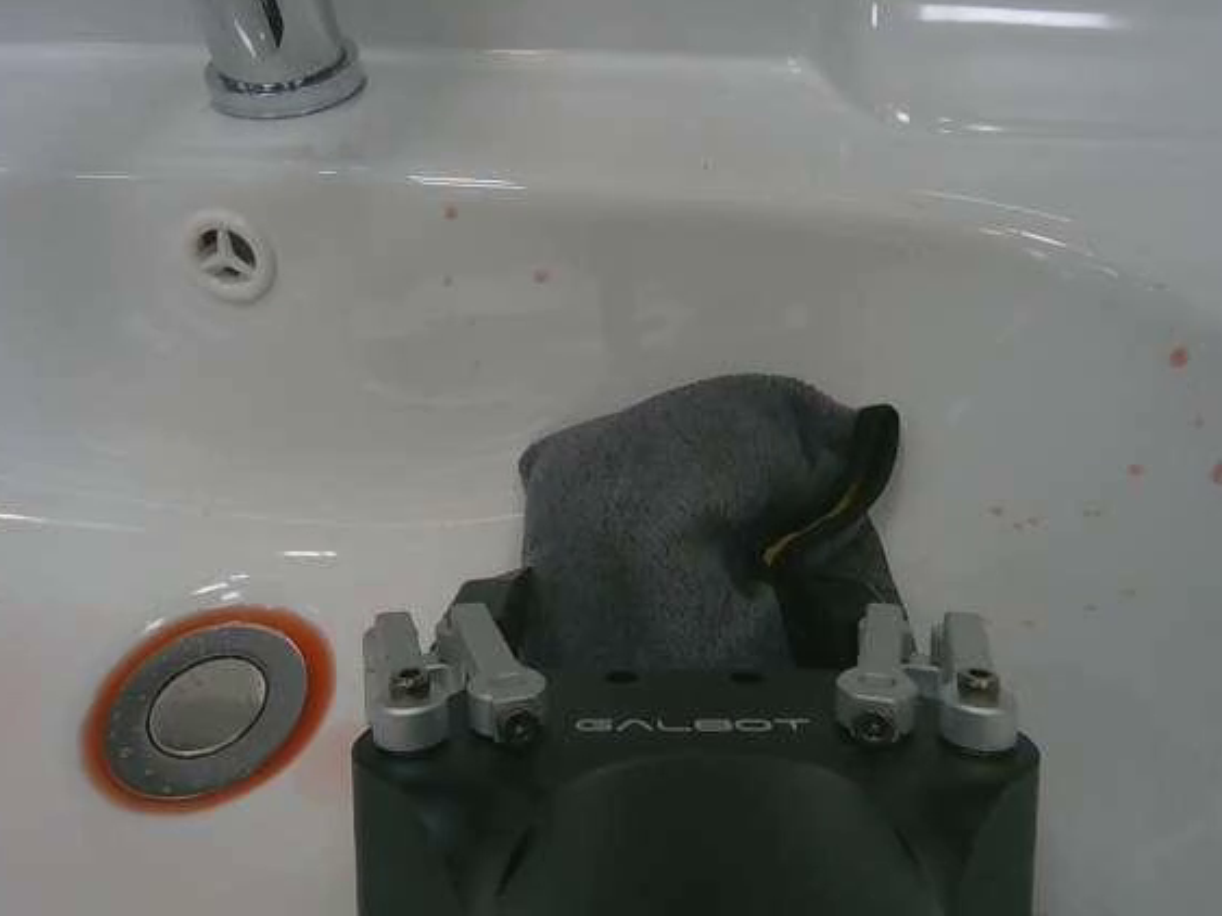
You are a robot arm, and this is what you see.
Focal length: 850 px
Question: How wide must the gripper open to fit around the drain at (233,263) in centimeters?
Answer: 3.0

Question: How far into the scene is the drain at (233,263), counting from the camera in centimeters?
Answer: 25.2

